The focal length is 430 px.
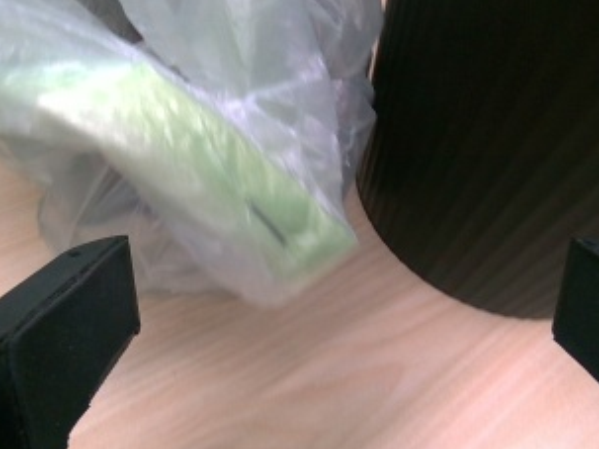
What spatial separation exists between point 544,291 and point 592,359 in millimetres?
146

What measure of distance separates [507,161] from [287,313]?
0.441 ft

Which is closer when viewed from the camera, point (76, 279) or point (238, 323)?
point (76, 279)

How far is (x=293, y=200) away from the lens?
136 millimetres

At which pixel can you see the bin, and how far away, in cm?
(560, 141), 13.7 cm

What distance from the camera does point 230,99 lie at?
0.451 ft

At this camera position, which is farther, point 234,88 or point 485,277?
point 485,277

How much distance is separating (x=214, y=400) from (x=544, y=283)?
0.549ft

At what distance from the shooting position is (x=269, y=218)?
135mm

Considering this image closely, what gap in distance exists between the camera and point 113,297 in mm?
79

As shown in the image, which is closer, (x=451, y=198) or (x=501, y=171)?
(x=501, y=171)

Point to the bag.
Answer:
[184,141]

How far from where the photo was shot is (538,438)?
0.209 m

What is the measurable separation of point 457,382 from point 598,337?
0.527 feet

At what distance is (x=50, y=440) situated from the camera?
6.1 cm

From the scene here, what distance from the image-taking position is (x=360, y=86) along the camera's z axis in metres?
0.199

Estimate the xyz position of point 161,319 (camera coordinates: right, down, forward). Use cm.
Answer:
(-7.3, 5.0, 22.6)

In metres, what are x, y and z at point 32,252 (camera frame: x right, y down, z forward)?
(-0.150, 0.016, 0.243)

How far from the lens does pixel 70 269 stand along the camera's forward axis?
0.072m
